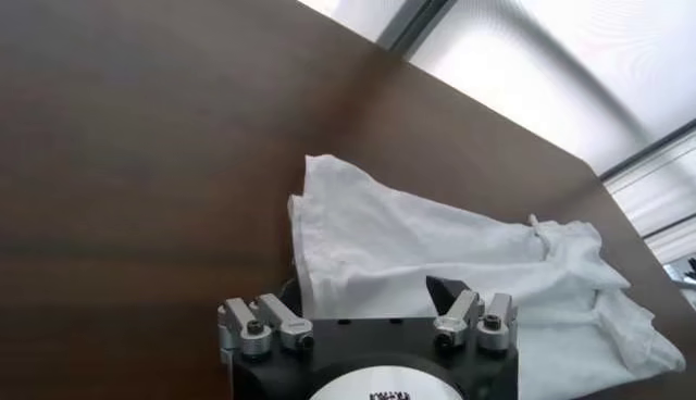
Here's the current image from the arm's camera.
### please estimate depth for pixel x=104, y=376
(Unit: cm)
17.2 cm

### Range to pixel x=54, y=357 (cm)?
16.5 cm

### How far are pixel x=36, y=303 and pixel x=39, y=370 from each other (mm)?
31 mm

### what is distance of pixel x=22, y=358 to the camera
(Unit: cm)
15.9 cm

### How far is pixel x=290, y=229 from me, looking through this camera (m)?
0.279 m

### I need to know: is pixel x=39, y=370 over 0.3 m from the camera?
No

